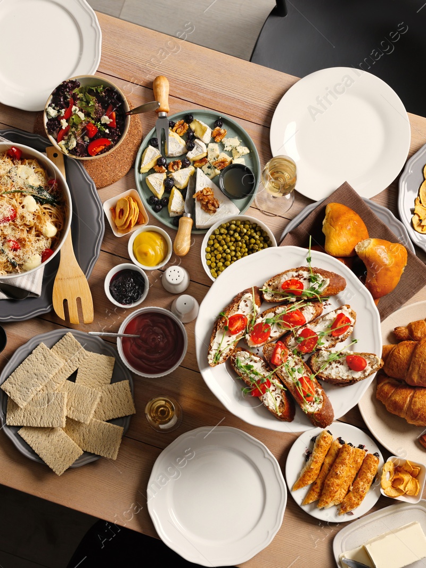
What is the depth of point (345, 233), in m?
2.12
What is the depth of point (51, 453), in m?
2.16
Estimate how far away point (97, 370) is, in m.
2.22
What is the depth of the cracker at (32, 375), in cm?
219.5
